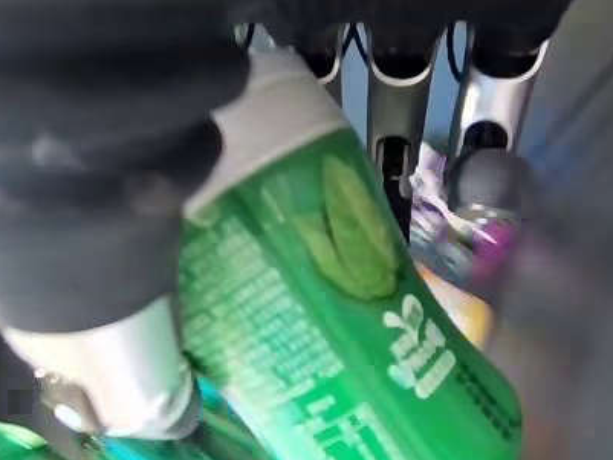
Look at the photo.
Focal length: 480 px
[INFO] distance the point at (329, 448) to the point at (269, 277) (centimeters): 3.6
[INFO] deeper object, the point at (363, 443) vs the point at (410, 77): point at (410, 77)
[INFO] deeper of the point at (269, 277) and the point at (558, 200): point at (558, 200)
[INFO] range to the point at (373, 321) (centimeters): 8.9
